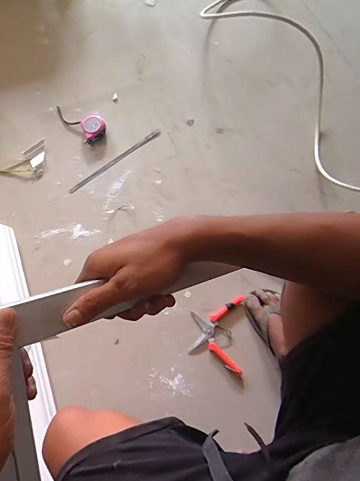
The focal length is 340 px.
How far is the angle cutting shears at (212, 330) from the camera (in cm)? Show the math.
Edges: (240, 295), (239, 377)
Real size across the view ≈ 18.8 cm
Size in the image = √((240 - 239)² + (377 - 295)²) = 82 px
Depth = focal length · real size / size in the image = 340 · 18.8 / 82 = 78.0 cm
